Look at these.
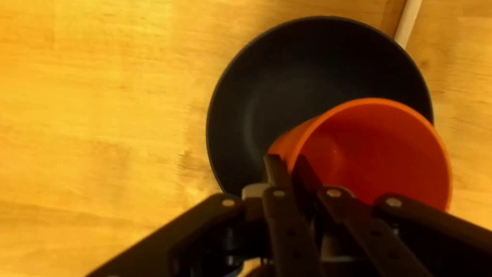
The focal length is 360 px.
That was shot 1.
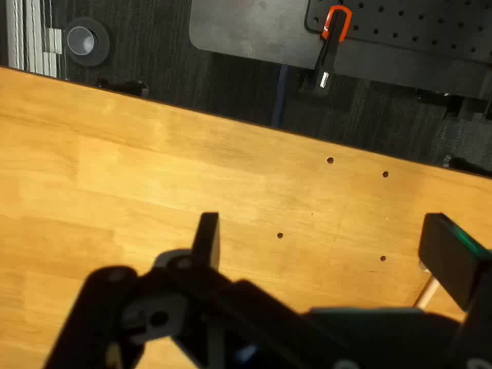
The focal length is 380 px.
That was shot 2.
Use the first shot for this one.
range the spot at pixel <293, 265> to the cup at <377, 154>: 14cm
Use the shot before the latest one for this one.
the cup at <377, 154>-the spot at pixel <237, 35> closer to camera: The cup at <377, 154>
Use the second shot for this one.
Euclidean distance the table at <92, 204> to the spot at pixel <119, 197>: 4cm
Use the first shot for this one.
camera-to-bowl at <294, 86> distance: 33cm
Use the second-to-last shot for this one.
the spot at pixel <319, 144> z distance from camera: 24cm
